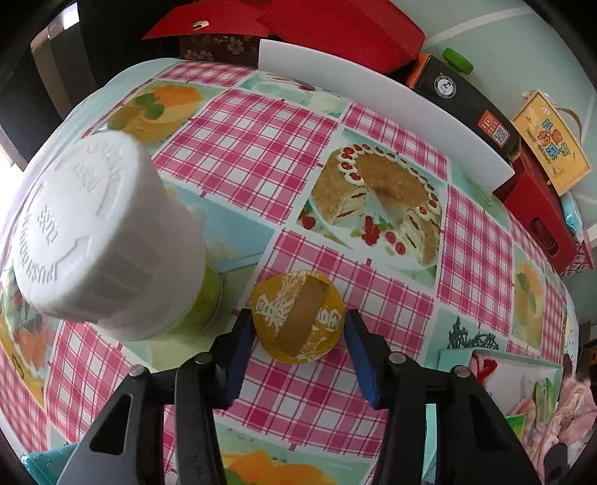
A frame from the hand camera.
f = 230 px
distance from the white-capped bottle at (x=108, y=239) to the round yellow ball at (x=297, y=317) (centimetres): 9.4
the checked tablecloth at (x=261, y=149) depth from viewpoint (centimetres): 16.4
true distance the checked tablecloth at (x=261, y=149) to the spot at pixel (x=368, y=446) (centimetres): 22.7
camera-nearest of the spot at pixel (x=453, y=369) and the white-capped bottle at (x=108, y=239): white-capped bottle at (x=108, y=239)
foreground pick, the round yellow ball at (x=297, y=317) vs the spot at pixel (x=266, y=161): round yellow ball at (x=297, y=317)
depth of the spot at pixel (x=392, y=180) (centimetres): 17.4
the spot at pixel (x=358, y=208)/the spot at pixel (x=368, y=446) farther from lens: spot at pixel (x=358, y=208)
